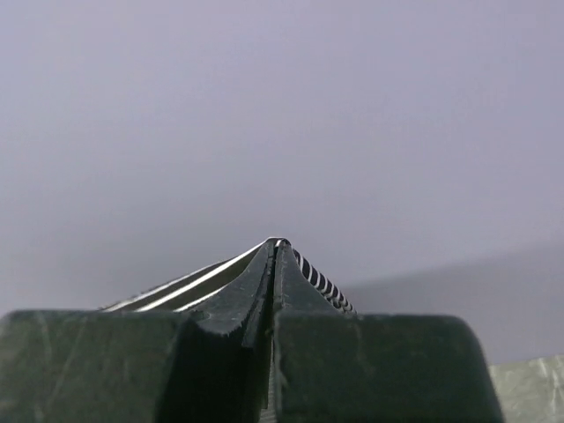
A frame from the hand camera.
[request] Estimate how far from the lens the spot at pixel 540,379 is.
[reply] 49.1 centimeters.
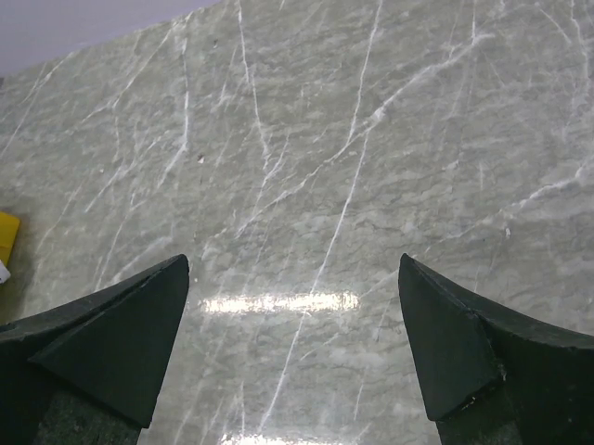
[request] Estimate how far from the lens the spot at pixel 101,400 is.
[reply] 8.7 centimeters.
